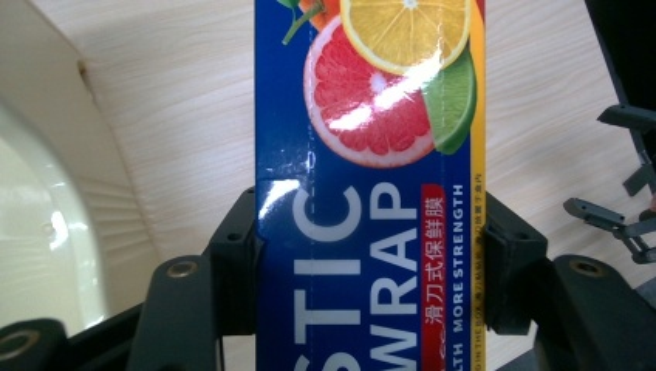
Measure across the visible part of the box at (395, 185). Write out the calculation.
Actual size: about 5.3 cm
Endpoints: (257, 185), (483, 185)
Size in pixels = 483 - 257 = 226 px
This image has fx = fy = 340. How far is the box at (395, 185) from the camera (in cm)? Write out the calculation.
Distance from the camera = focal length * actual size / size in pixels = 340 * 5.3 / 226 = 8.0 cm
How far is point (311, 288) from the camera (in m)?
0.078
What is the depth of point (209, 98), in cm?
30.7
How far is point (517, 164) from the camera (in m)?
0.379
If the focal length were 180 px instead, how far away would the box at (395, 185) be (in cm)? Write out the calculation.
Distance from the camera = focal length * actual size / size in pixels = 180 * 5.3 / 226 = 4.2 cm
